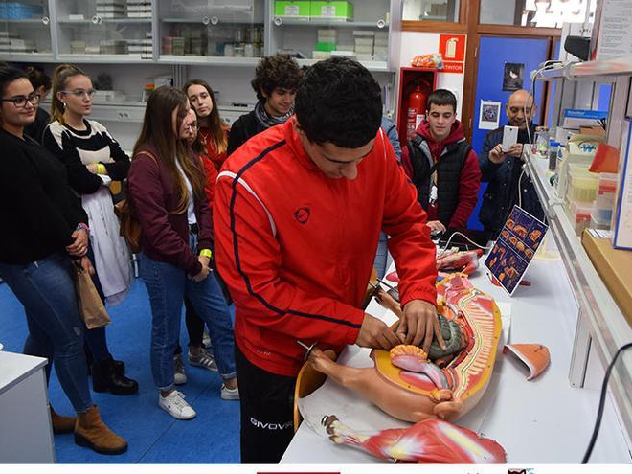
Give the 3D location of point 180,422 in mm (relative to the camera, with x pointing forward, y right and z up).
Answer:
(3017, -702, -965)

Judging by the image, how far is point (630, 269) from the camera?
1.05 metres

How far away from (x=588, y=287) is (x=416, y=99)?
4620mm

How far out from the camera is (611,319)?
3.01 ft

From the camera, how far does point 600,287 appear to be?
3.47 feet

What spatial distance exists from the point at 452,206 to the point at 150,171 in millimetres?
1949

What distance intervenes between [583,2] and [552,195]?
3149 mm

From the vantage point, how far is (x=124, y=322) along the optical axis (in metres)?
4.23

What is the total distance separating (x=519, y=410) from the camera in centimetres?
143

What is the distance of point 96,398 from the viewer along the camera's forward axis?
10.7 feet

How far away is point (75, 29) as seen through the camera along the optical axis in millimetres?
5892

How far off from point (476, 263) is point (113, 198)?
2.17 metres

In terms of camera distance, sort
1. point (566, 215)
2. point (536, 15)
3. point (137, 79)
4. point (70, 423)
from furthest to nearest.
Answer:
point (137, 79) > point (536, 15) > point (70, 423) > point (566, 215)

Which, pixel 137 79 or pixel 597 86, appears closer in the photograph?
pixel 597 86

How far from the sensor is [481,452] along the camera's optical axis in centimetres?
115

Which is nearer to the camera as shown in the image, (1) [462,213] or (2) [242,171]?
(2) [242,171]

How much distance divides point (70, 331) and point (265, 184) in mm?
1679

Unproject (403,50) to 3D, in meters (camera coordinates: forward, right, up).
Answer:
(5.51, 0.85, 1.81)

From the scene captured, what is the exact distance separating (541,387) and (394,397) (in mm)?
486

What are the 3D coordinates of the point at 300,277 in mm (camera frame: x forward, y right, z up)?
(1590, -43, -111)

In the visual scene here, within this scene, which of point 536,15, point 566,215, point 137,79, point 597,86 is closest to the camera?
point 566,215

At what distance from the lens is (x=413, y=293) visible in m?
1.63

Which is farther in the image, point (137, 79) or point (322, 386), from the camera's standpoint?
point (137, 79)
